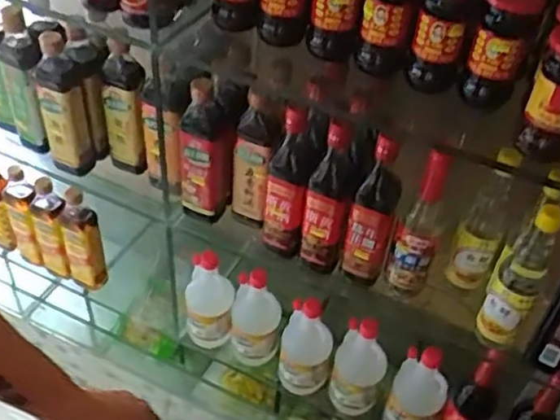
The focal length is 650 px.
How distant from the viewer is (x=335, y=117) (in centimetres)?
83.8

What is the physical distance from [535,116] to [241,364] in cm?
79.6

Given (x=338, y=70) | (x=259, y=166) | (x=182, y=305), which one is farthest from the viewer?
(x=182, y=305)

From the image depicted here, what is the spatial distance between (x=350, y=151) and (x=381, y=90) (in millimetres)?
91

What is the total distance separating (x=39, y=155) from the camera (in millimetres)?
1157

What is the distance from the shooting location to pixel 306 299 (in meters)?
1.119

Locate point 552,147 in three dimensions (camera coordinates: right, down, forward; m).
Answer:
(0.300, -0.069, 0.707)

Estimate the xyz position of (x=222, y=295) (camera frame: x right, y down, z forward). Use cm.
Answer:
(-10.6, 15.7, 120.4)

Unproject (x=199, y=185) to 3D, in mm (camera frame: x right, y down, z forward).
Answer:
(-126, -38, 1020)

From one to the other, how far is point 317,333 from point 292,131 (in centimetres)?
39.0

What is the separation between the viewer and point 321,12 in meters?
0.809

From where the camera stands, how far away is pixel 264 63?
918 millimetres

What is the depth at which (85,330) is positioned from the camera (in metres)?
1.499

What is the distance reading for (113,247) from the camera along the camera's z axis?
176.4cm

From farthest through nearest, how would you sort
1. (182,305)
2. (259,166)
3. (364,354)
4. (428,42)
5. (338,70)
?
(182,305)
(364,354)
(259,166)
(338,70)
(428,42)

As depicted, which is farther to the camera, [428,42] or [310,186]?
[310,186]

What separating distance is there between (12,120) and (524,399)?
0.982 metres

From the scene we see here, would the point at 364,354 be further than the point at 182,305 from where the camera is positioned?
No

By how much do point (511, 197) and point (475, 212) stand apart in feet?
0.185

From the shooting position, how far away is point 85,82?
1.067 meters

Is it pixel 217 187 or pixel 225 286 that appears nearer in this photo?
pixel 217 187

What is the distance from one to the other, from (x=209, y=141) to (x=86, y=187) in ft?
1.024

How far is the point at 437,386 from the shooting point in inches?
41.50
